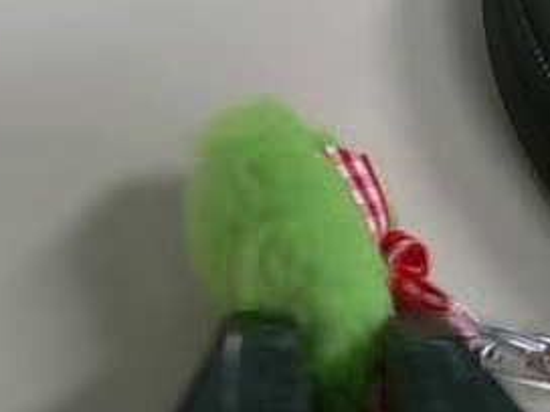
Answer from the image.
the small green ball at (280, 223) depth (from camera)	10 centimetres
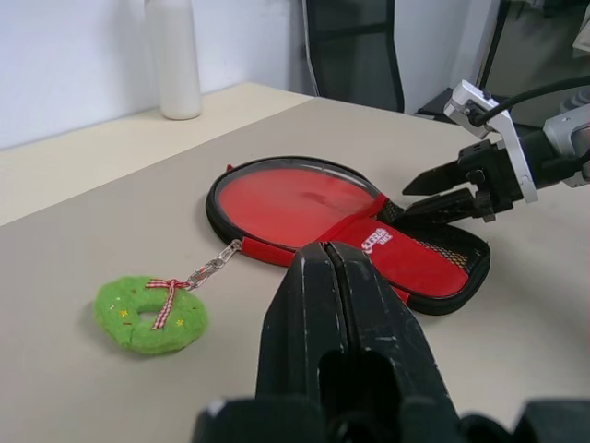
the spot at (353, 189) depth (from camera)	42 centimetres
